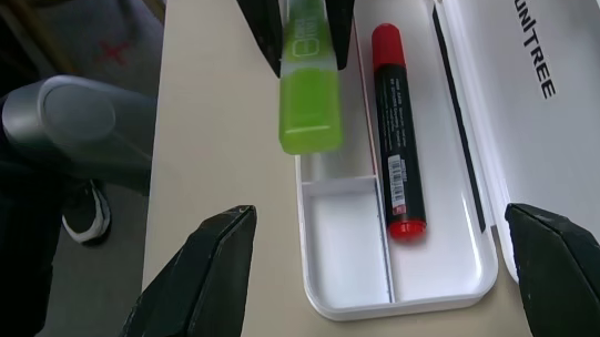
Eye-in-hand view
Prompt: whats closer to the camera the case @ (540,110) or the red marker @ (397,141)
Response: the case

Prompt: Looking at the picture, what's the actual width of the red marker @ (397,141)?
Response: 1.7 cm

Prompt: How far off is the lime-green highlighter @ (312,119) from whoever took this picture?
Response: 17.6 cm

